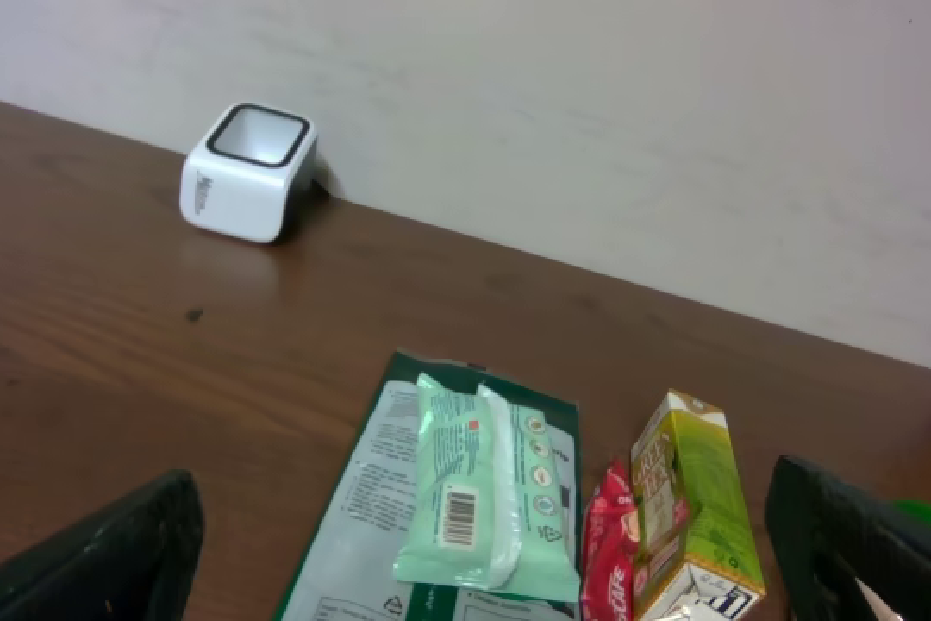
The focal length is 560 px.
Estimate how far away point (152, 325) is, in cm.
36.7
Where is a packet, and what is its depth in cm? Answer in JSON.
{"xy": [611, 533], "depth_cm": 29.9}
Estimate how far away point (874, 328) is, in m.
0.624
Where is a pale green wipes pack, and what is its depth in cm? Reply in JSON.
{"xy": [485, 535], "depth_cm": 25.5}
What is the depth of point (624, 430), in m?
0.399
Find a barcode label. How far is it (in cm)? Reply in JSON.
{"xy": [457, 506], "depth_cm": 26.2}
